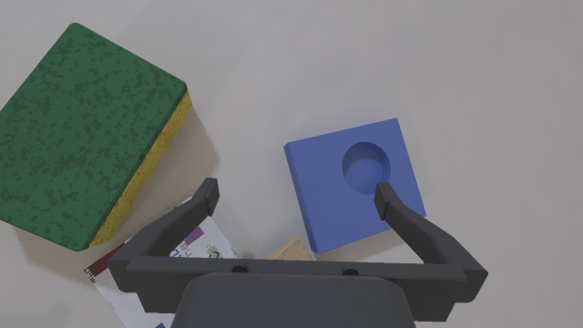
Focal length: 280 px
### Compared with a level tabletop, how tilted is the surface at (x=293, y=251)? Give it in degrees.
8 degrees

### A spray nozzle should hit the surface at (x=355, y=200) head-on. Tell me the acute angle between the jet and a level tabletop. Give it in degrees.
90 degrees

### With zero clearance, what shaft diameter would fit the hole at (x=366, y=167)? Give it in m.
0.038 m

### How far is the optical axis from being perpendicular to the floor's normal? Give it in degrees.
74 degrees

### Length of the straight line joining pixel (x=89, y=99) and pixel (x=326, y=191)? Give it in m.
0.143 m

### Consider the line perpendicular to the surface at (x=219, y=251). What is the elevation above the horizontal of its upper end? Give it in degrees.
90 degrees

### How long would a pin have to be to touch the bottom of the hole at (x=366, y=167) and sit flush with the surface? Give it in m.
0.010 m

